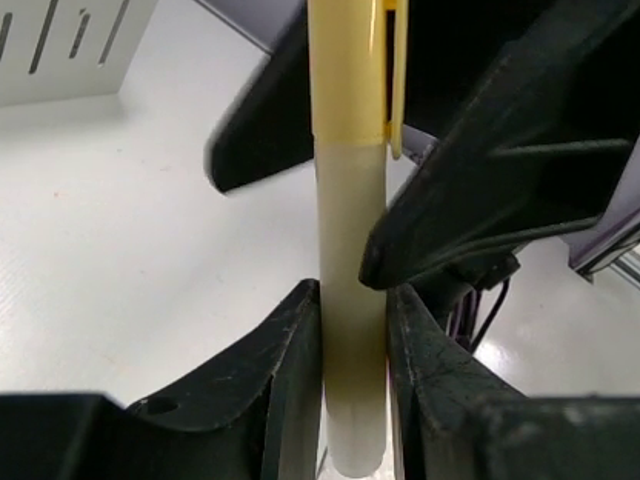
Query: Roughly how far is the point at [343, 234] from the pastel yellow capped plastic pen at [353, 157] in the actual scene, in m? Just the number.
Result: 0.017
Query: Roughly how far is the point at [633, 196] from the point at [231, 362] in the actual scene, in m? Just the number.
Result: 0.829
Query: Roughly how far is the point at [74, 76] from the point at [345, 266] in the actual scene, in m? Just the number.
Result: 0.500
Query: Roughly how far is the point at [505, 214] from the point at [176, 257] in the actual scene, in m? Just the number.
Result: 0.412
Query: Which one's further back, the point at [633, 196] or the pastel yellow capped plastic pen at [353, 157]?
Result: point at [633, 196]
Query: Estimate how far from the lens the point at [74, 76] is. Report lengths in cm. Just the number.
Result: 55.0
